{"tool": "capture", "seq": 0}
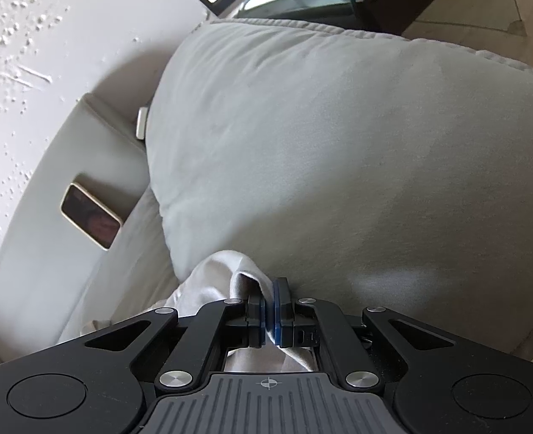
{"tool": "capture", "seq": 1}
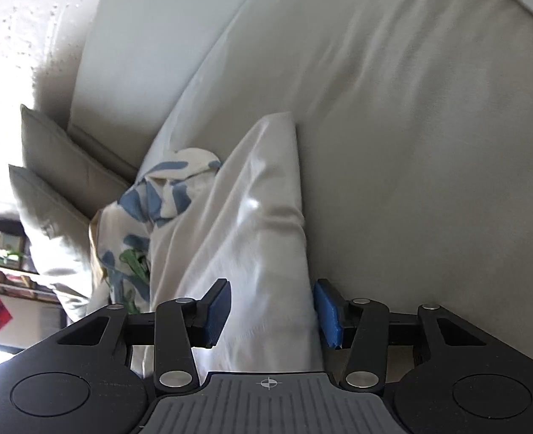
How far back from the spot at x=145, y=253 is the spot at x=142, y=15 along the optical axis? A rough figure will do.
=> 130 millimetres
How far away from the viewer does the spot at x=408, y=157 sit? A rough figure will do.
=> 121 millimetres
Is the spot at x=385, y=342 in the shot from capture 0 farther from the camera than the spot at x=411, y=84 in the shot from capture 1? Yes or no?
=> no
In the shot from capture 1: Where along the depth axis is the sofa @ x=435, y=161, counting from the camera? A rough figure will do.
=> 109 millimetres
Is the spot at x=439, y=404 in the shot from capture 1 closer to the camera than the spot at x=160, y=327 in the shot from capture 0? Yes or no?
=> yes
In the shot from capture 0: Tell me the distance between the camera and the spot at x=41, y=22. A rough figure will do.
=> 510 millimetres
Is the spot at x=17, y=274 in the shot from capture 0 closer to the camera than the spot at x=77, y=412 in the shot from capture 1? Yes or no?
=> no
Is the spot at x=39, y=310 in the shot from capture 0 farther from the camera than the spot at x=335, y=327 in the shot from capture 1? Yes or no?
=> yes
